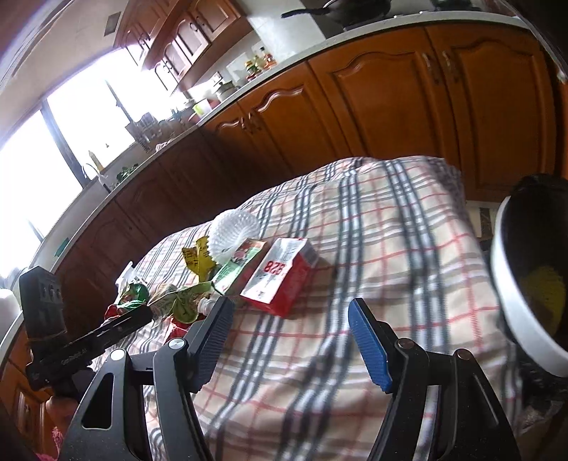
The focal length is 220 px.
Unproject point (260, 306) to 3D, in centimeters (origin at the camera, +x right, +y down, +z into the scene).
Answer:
(-3.0, 6.7, 22.3)

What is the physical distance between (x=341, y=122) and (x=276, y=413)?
0.896 meters

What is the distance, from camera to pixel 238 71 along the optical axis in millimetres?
1263

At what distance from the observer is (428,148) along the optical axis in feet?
2.063

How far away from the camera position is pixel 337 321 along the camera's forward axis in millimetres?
179

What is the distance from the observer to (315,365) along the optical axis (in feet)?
0.508

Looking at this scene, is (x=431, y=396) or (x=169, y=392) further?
(x=431, y=396)

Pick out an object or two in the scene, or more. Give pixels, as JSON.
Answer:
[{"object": "white bin", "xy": [511, 312]}]

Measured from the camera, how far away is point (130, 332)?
15.2cm

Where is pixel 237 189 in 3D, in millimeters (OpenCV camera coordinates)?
(-350, -364, 1450)

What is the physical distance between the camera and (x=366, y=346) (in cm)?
8.6

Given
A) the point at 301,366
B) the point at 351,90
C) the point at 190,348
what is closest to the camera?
the point at 190,348

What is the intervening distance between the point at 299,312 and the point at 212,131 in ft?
4.265

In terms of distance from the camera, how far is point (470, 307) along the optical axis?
0.118 m

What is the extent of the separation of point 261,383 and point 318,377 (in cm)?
5.6

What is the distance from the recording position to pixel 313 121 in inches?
32.16

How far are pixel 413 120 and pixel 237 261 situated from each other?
0.743m

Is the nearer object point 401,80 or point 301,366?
point 301,366
